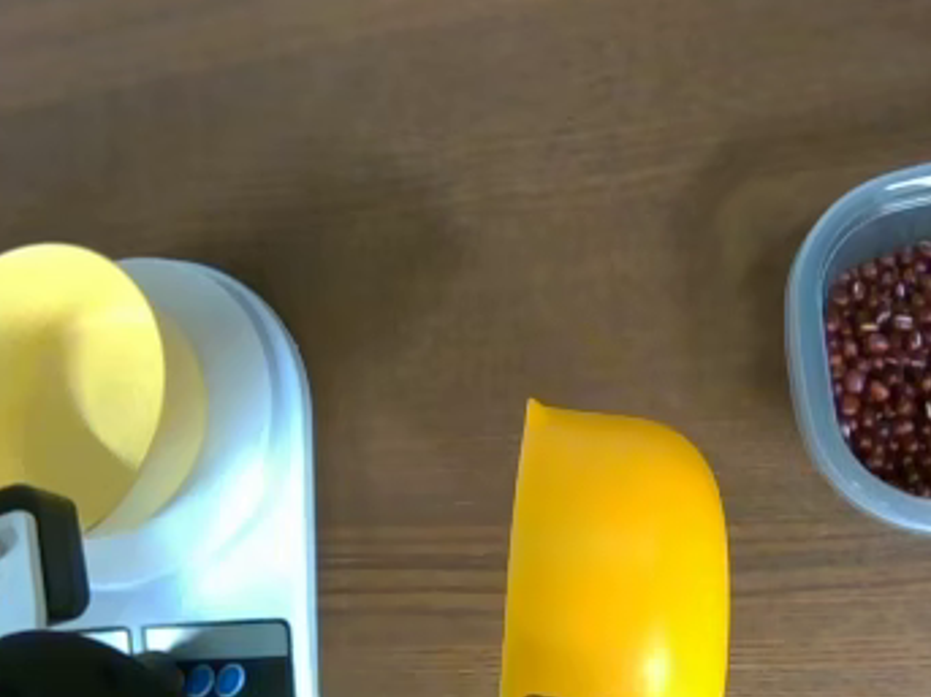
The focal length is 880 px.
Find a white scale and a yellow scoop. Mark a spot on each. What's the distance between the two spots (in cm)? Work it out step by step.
White scale: at (202, 579), depth ≈ 36.4 cm
Yellow scoop: at (617, 573), depth ≈ 11.2 cm
Offset in the image plane ≈ 14.8 cm
Depth offset = 36.4 − 11.2 = 25.2 cm
Total distance = √(offset in the image plane² + depth offset²) = √(14.8² + 25.2²) = 29.2 cm
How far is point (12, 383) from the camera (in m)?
0.373
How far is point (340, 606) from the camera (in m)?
0.374
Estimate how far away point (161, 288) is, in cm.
37.4
